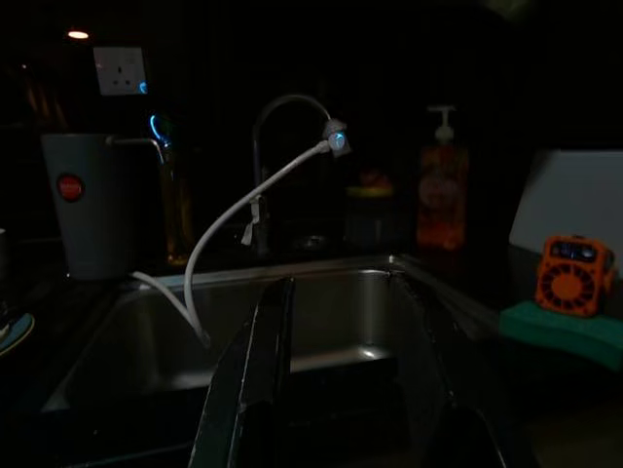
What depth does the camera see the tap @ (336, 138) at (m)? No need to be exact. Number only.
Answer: 0.68
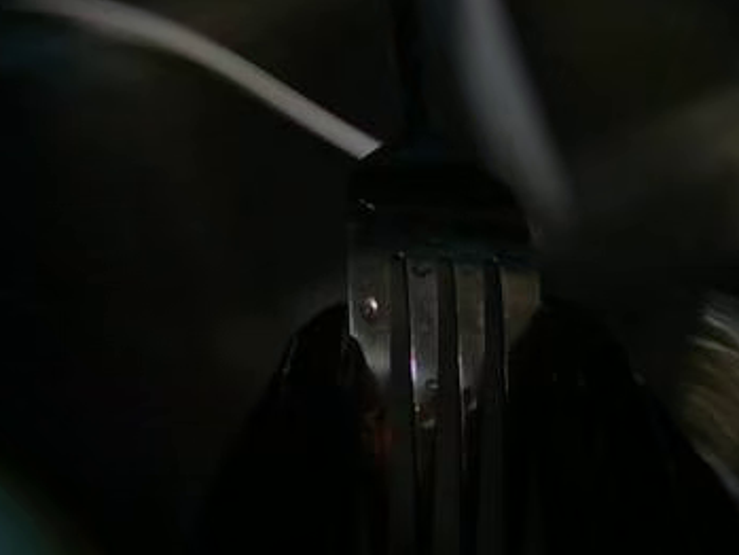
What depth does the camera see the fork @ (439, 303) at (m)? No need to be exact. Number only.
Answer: 0.10
